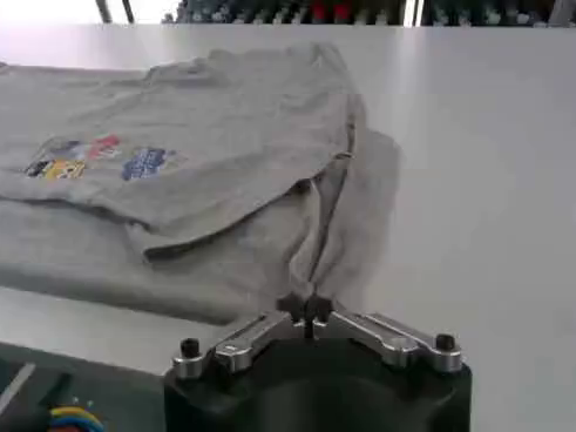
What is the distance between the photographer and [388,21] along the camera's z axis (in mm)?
1301

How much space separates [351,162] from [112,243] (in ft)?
0.649

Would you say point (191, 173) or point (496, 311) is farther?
point (191, 173)

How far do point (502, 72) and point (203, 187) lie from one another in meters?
0.389

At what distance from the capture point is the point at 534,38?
535mm

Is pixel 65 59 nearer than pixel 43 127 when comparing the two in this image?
No

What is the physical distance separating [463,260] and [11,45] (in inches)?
30.84

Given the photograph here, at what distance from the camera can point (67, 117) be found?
0.437 meters

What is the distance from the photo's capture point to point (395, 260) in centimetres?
25.8

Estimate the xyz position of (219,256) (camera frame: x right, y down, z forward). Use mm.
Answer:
(-46, 27, 264)

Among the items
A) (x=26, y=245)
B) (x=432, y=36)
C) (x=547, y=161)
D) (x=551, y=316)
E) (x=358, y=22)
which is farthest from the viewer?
(x=358, y=22)

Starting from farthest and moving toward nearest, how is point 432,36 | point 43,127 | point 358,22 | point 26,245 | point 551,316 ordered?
point 358,22 → point 432,36 → point 43,127 → point 26,245 → point 551,316

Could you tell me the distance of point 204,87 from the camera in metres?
0.472

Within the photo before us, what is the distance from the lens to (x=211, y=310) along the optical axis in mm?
230

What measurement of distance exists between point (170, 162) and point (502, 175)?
0.281m

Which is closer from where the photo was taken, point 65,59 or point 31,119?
point 31,119

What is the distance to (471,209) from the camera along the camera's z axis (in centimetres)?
28.9

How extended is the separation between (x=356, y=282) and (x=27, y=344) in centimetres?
20.2

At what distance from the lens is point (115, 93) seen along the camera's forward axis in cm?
47.8

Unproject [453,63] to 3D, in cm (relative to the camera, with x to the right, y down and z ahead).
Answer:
(20.9, -19.2, 48.8)

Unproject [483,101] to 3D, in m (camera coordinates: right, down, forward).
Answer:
(0.209, -0.122, 0.411)

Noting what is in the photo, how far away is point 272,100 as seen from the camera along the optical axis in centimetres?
42.8

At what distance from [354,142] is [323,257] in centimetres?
14.3
